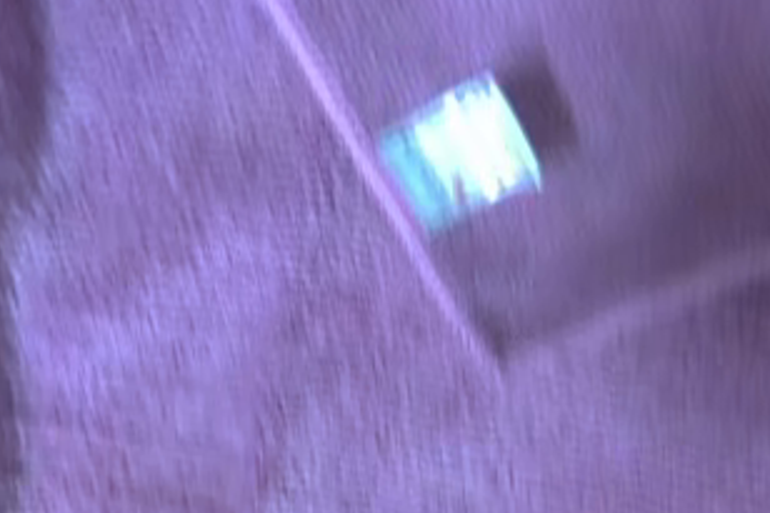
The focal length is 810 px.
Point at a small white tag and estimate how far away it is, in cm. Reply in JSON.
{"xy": [456, 151], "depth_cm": 17.7}
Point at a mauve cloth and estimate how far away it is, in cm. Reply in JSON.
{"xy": [83, 356], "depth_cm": 19.1}
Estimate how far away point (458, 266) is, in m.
0.182
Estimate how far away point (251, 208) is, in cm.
18.2
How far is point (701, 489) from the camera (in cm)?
18.9
